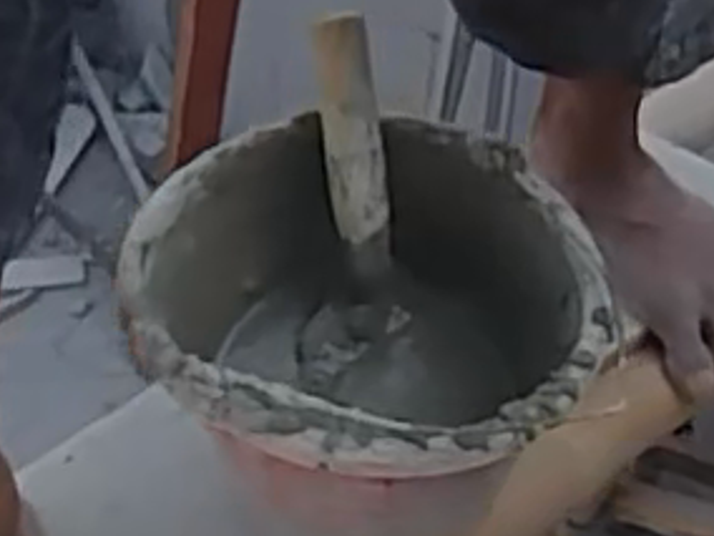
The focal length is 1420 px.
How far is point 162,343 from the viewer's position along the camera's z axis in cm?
68.4

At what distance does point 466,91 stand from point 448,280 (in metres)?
1.48

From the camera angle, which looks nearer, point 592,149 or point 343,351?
point 343,351

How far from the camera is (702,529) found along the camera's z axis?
2268mm

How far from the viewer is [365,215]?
2.566 ft

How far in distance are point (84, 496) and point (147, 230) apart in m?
0.18

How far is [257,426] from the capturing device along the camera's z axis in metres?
0.65

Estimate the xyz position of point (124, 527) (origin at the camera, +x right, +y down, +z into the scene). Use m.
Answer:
(-0.133, 0.149, 0.815)

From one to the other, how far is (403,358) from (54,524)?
235 millimetres

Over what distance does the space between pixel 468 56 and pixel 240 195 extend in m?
1.57

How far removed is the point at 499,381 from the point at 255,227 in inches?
7.19

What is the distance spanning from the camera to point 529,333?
867 mm

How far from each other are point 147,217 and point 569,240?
8.74 inches

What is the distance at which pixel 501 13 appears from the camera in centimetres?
74.1

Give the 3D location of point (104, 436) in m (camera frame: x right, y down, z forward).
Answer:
(-0.151, 0.101, 0.852)

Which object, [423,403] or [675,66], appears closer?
[675,66]

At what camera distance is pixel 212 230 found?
2.645 ft

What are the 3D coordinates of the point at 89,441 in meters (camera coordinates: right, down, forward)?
(-0.160, 0.104, 0.855)

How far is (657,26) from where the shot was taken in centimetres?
68.8

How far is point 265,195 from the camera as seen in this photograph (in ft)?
2.69
